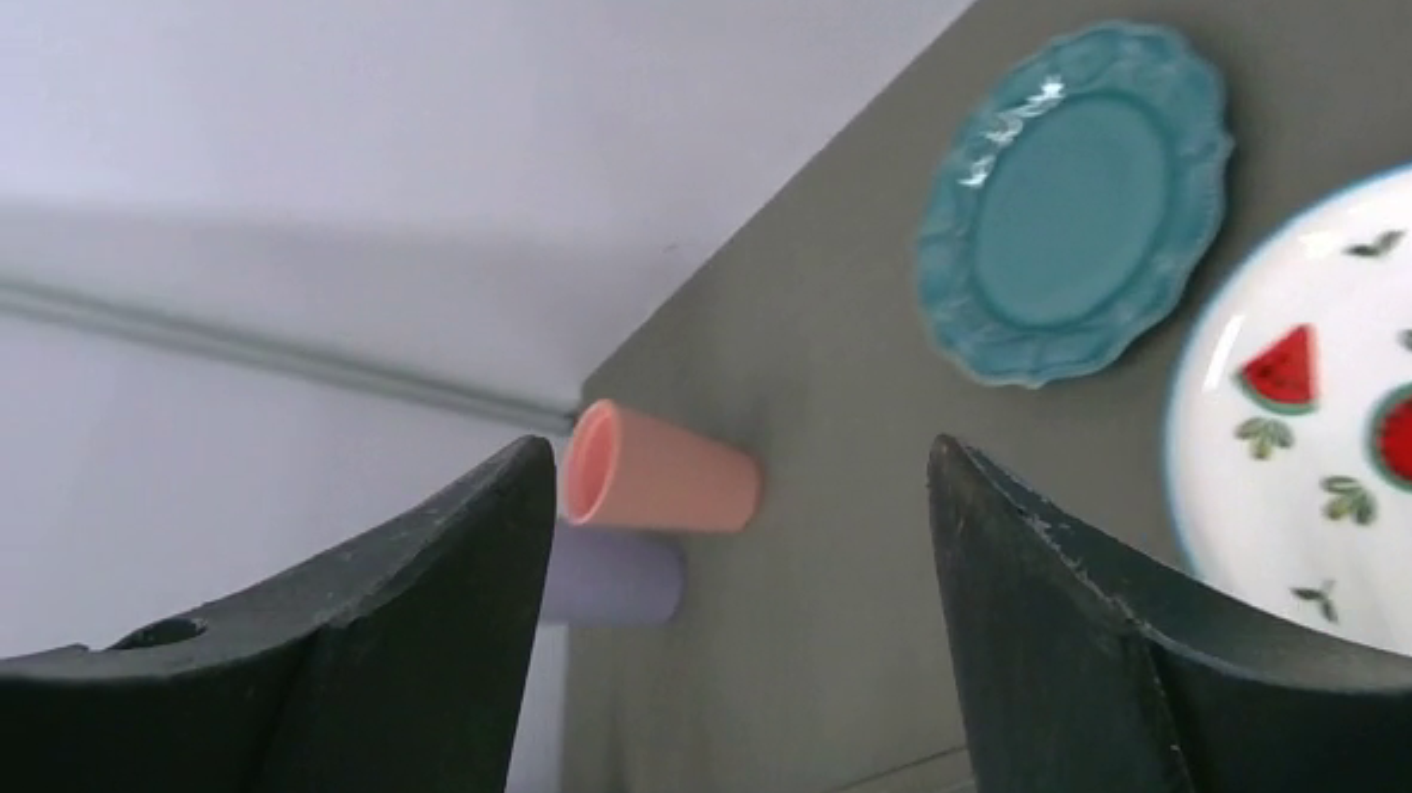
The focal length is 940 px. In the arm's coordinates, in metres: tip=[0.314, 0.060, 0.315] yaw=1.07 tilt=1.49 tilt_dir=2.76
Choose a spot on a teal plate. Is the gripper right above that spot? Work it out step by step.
Teal plate: at (1081, 197)
Spot straight below the gripper: right of the image
Gap right in the image ~ -0.109 m
Gap up in the image ~ 0.266 m
Image right, in the arm's axes = (cos(yaw), sin(yaw)) = (cos(1.07), sin(1.07)) = (0.480, 0.877)
Image up, in the arm's axes = (-sin(yaw), cos(yaw)) = (-0.877, 0.480)
Move = gap right * image right + gap up * image up = -0.109 * (0.480, 0.877) + 0.266 * (-0.877, 0.480) = (-0.286, 0.032) m
Target = tip + move = (0.314, 0.060) + (-0.286, 0.032) = (0.028, 0.092) m
Distance to move = sqrt((-0.286)**2 + 0.032**2) = 0.288 m
Lined up (within 0.02 m)? 0.288 >= 0.02, so no
